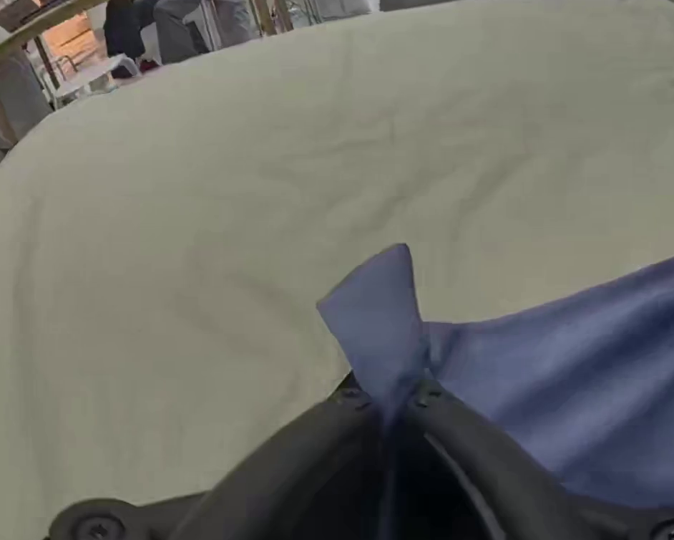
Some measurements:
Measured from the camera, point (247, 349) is 26.6 centimeters away.
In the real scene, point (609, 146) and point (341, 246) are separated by 26.1 centimeters, point to point.
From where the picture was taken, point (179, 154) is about 48.2 centimeters away.
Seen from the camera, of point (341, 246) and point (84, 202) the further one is point (84, 202).
